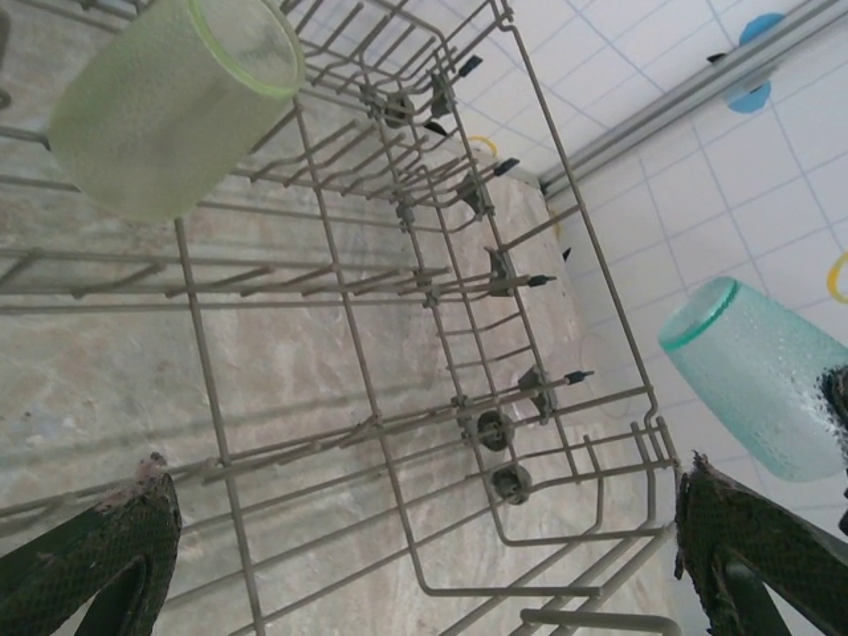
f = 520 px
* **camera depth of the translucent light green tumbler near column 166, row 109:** 8.6 inches
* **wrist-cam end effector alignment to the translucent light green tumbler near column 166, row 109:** left: 4.4 inches, up: 2.0 inches
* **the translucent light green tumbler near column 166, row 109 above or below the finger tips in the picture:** above
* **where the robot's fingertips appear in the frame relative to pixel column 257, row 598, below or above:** above
